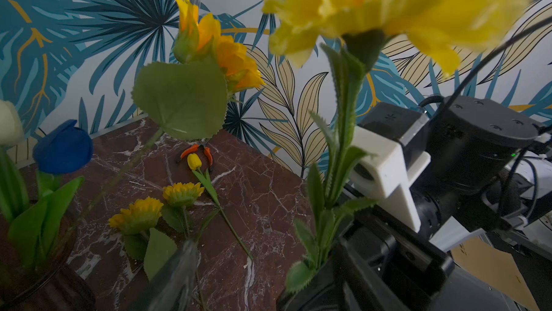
<question>If the picture were flipped upside down, would the vase near (57,292) be below the big leaf near (26,225)?</question>
<answer>No</answer>
<question>After applying np.flipud to the image, which would appear lower, the big leaf near (26,225) or the vase near (57,292)?</question>
<answer>The big leaf</answer>
